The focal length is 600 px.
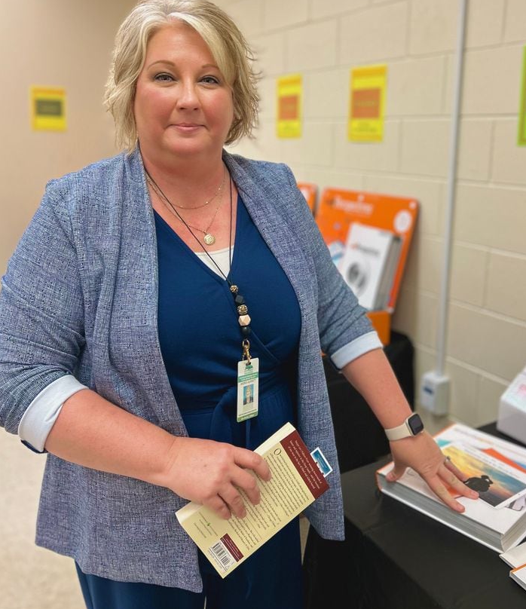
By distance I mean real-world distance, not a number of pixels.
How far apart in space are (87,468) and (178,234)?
41 centimetres

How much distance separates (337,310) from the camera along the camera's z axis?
116 cm

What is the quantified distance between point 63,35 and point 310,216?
3415 mm

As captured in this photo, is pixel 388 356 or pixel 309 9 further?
pixel 309 9

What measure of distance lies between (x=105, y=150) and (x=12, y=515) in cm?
264

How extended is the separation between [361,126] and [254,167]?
1.35 meters

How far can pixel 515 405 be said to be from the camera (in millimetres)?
1407

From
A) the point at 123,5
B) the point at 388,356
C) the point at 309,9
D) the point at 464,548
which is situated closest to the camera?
the point at 464,548

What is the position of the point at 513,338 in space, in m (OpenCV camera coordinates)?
(0.79, 0.10, 1.85)

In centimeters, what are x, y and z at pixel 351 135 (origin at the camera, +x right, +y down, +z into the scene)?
(36, -69, 240)

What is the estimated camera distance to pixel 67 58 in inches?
153

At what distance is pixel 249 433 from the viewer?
1.02 m

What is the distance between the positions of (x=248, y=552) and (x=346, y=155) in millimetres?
1880

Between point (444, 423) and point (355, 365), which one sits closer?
point (355, 365)

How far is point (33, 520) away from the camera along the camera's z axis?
2.21 metres

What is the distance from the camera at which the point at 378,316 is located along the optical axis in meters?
2.18

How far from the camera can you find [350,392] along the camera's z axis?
1.89 meters

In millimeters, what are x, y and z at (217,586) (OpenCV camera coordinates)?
(-82, 508, 1089)

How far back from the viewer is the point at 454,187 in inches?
77.2

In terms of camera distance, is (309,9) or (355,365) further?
(309,9)

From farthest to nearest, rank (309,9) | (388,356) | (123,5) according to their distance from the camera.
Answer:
(123,5) > (309,9) > (388,356)

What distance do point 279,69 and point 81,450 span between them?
2367 millimetres

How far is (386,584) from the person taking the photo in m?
1.02
